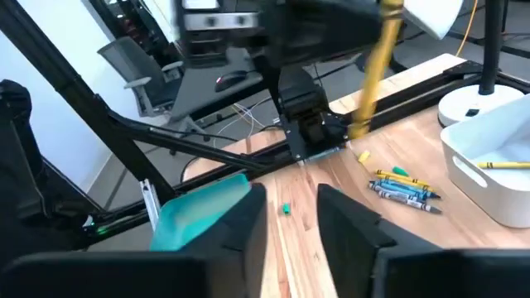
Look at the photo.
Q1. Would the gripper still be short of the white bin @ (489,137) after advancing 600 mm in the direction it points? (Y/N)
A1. N.

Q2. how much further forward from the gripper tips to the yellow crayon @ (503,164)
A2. ~259 mm.

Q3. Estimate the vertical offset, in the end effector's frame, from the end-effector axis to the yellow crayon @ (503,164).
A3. 101 mm down.

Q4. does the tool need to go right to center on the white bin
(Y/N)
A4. Y.

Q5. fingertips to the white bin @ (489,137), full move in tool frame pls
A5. 321 mm to the right, 70 mm down, 288 mm forward.

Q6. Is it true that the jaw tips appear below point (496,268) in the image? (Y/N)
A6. N.

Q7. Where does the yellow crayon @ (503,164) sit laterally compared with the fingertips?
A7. 328 mm to the right.

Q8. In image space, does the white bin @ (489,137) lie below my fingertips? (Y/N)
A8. N.

